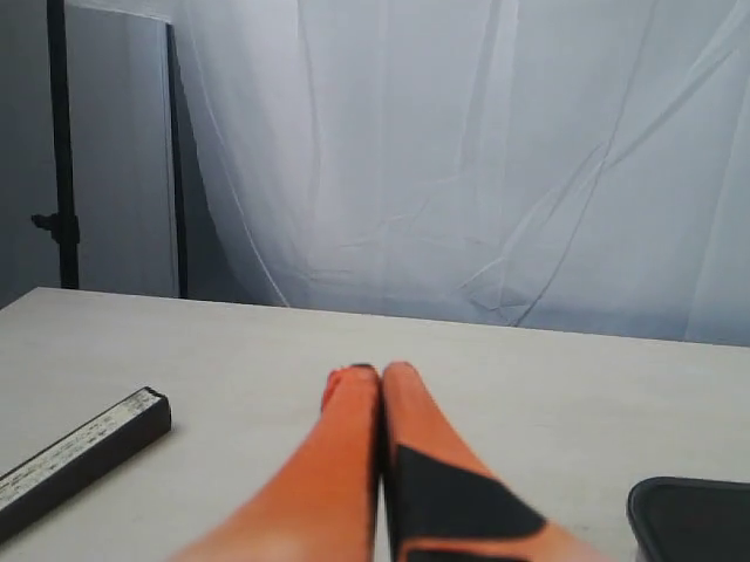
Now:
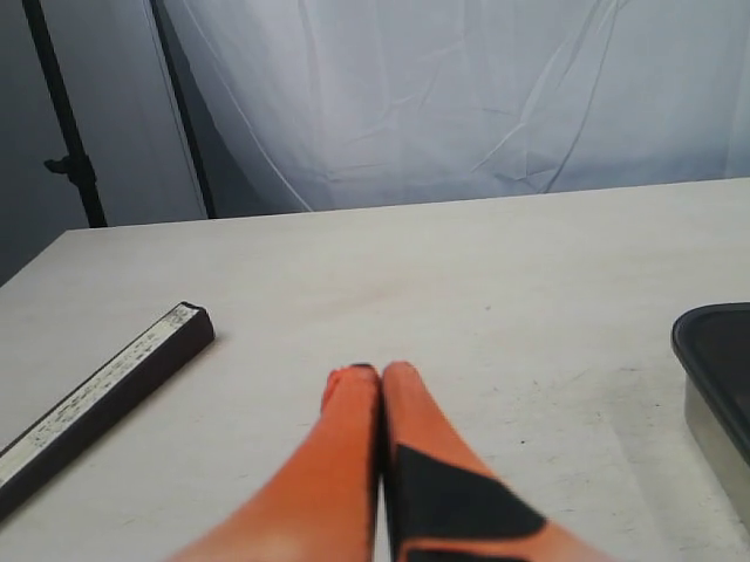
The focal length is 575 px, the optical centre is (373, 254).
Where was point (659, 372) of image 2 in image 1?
[612, 534]
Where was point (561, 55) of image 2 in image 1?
[545, 204]
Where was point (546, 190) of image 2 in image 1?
[516, 324]
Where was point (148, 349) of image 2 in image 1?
[102, 433]
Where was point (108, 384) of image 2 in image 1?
[53, 466]
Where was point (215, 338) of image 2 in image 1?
[170, 430]
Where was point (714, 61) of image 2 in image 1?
[682, 232]
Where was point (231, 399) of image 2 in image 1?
[177, 500]
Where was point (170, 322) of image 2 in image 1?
[129, 407]
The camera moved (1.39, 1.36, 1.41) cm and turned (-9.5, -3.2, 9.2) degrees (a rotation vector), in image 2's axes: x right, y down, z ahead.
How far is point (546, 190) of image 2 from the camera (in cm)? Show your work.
In image 1: (516, 324)
Lens distortion: small
With the camera's turn undone = (516, 324) rotated by (9.5, 3.2, -9.2) degrees = (552, 202)
Parallax in y = 202 − 190 = 12 px
Pixels from centre = 202 − 254 = -52 px
Depth = (focal length × move down − pixels from centre × move ahead) ÷ parallax = (575 × 1.36 − (-52) × 1.41) ÷ 12 = (782 − (-73.32)) ÷ 12 = 855.32 ÷ 12 = 71.3 cm
